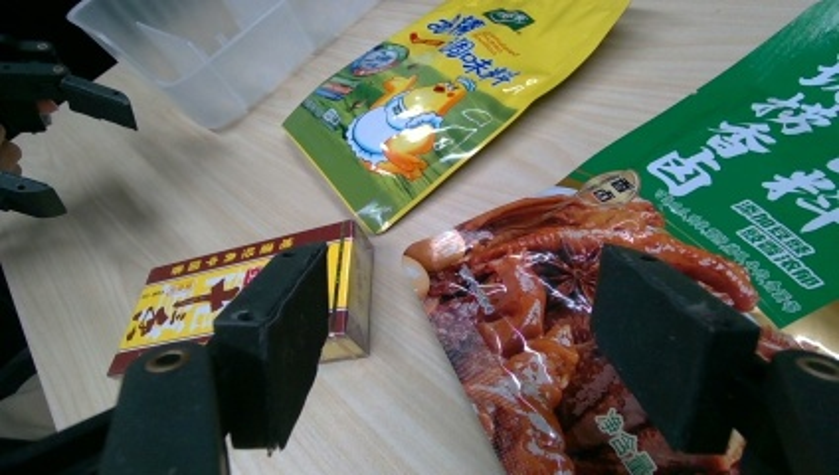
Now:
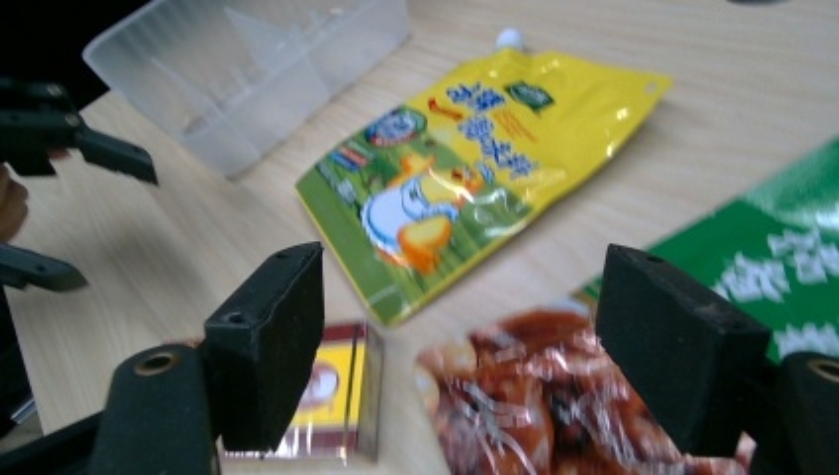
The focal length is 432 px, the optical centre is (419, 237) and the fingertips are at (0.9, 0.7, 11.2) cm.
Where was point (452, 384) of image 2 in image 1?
[441, 270]
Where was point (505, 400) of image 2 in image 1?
[495, 275]
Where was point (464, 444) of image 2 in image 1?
[455, 318]
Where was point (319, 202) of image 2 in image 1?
[305, 133]
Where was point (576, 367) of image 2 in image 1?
[565, 236]
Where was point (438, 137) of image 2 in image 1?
[420, 61]
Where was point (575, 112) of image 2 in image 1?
[553, 27]
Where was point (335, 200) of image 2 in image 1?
[321, 128]
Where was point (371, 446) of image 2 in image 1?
[362, 336]
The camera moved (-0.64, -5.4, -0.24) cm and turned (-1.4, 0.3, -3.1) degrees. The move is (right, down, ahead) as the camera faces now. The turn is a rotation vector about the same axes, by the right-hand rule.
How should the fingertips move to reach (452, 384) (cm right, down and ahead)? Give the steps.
Match in image 1: (441, 270)
Lens distortion: small
Corrected for the turn = (441, 270) rotated by (1.4, -0.3, 3.1) degrees = (437, 260)
Shift in y = 260 - 384 = -124 px
Pixels from centre = 260 - 237 = 23 px
Depth = (focal length * move down - pixels from centre * move ahead) / shift = (432 * (-5.4) - 23 * (-0.24)) / (-124) = (-2332.8 - (-5.52)) / (-124) = -2327.28 / (-124) = 18.8 cm
Right of the camera = (x - centre x) * depth / focal length = (452 - 419) * 18.8 / 432 = 1.4 cm
Down from the camera = (y - centre y) * depth / focal length = (384 - 237) * 18.8 / 432 = 6.4 cm
From the fingertips = (right, down, depth) - fingertips = (1.4, 6.4, 18.8) - (0.9, 0.7, 11.2) = (0.5, 5.7, 7.6) cm
Is that point where the fingertips would close? no
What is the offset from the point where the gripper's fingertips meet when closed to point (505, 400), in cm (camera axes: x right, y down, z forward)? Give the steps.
Match in image 1: (495, 275)
Lens distortion: small
Corrected for the turn = (495, 275) rotated by (1.4, -0.3, 3.1) degrees = (491, 268)
Shift in y = 268 - 400 = -132 px
Pixels from centre = 268 - 237 = 31 px
Depth = (focal length * move down - pixels from centre * move ahead) / shift = (432 * (-5.4) - 31 * (-0.24)) / (-132) = (-2332.8 - (-7.44)) / (-132) = -2325.36 / (-132) = 17.6 cm
Right of the camera = (x - centre x) * depth / focal length = (505 - 419) * 17.6 / 432 = 3.5 cm
Down from the camera = (y - centre y) * depth / focal length = (400 - 237) * 17.6 / 432 = 6.6 cm
From the fingertips = (right, down, depth) - fingertips = (3.5, 6.6, 17.6) - (0.9, 0.7, 11.2) = (2.6, 5.9, 6.4) cm
Is that point where the fingertips would close? no
